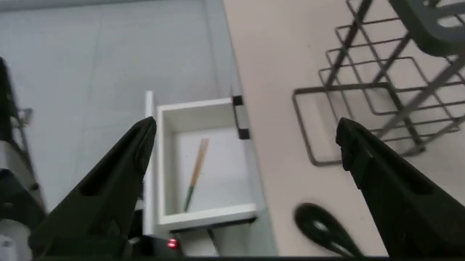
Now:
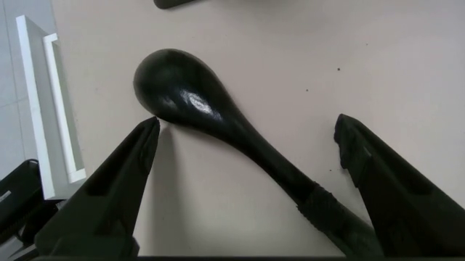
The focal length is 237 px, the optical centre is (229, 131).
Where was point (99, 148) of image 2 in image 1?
[285, 239]
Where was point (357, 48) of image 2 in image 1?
hidden
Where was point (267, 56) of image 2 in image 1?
[364, 211]
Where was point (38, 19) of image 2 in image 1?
[121, 68]
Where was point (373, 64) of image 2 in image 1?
hidden
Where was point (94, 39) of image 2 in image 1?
[281, 180]
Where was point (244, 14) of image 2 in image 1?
[354, 186]
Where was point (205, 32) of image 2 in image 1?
[336, 191]
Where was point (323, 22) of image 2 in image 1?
hidden
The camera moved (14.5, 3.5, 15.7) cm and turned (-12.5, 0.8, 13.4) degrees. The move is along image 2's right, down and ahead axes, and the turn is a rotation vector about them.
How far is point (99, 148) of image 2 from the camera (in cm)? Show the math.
In image 1: (285, 239)
Lens distortion: small
Without the rotation = (285, 239) rotated by (12.5, -0.8, -13.4) degrees = (294, 167)
Shift in x = 294 - 99 = 195 px
Pixels from centre = 294 - 229 = 65 px
Depth = (focal length · move right - pixels from centre · move ahead) / shift = (237 · 14.5 - 65 · 15.7) / 195 = (3436.5 - 1020.5) / 195 = 2416 / 195 = 12.4 cm
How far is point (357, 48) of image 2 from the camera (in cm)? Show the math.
In image 1: hidden, so can't triangulate
Depth by eye ≈ 12.7 cm
